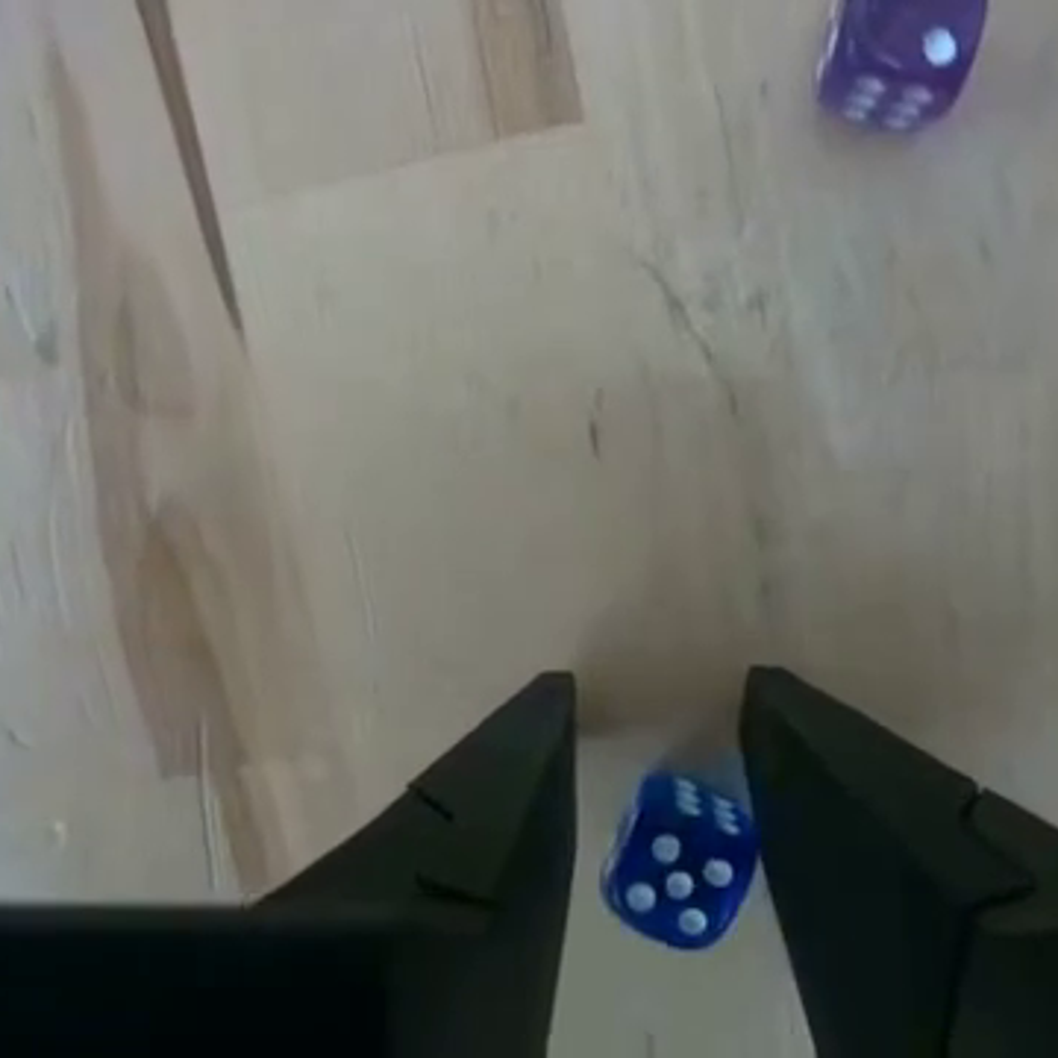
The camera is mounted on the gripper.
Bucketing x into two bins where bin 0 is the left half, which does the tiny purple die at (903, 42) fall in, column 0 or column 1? Column 1
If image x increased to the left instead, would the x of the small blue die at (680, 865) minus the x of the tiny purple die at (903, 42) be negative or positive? Positive
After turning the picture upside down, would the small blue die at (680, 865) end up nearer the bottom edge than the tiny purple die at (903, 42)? No
